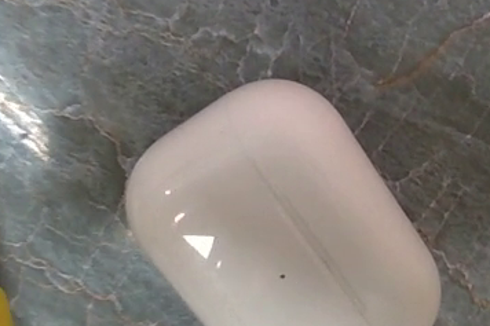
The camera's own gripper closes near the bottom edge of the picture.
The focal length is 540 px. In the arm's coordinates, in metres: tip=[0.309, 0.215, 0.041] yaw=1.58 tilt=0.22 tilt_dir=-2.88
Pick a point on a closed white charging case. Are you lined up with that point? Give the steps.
Closed white charging case: pixel (280, 238)
Where the gripper would land: (260, 304)
Gap right in the picture ≈ 0.003 m
Gap up in the picture ≈ 0.013 m
Picture right, in the arm's axes = (cos(yaw), sin(yaw)) = (cos(1.58), sin(1.58)) = (-0.009, 1.000)
Picture up, in the arm's axes = (-sin(yaw), cos(yaw)) = (-1.000, -0.009)
Move = gap right * picture right + gap up * picture up = 0.003 * (-0.009, 1.000) + 0.013 * (-1.000, -0.009) = (-0.013, 0.003) m
Target = tip + move = (0.309, 0.215) + (-0.013, 0.003) = (0.296, 0.218) m
Distance to move = sqrt((-0.013)^2 + 0.003^2) = 0.013 m
Lined up (within 0.02 m)? 0.013 < 0.02, so yes
